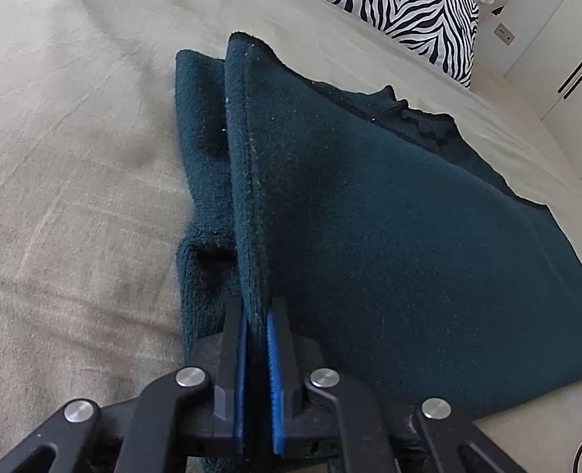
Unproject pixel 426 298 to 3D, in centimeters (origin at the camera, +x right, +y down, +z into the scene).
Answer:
(7.7, 3.5, 19.4)

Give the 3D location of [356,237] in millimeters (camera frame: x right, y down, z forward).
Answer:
(34, 1, 185)

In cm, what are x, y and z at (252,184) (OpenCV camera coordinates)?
(-1.6, -2.1, 14.6)

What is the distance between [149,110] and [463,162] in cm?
34.1

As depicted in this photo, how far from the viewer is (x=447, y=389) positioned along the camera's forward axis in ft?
0.58

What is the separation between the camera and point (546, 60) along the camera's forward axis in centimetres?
176.6

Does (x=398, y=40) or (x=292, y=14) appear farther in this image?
(x=398, y=40)

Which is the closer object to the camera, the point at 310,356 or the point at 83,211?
the point at 310,356

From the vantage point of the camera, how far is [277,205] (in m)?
0.16

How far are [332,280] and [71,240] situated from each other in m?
0.11

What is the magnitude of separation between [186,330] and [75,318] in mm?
40

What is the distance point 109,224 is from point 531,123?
1.27 m

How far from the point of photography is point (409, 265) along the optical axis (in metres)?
0.20

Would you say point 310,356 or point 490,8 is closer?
point 310,356

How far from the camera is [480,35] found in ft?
6.22

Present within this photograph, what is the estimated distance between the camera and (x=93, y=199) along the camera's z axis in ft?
0.45

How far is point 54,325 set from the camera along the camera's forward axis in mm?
103

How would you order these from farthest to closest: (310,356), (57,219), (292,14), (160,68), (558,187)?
(558,187)
(292,14)
(160,68)
(57,219)
(310,356)

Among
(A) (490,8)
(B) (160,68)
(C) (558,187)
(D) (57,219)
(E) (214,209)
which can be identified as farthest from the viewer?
(A) (490,8)

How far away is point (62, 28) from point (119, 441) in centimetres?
25.2

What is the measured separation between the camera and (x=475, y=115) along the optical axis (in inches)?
23.68

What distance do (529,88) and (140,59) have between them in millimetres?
2570

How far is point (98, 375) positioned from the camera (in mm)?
103
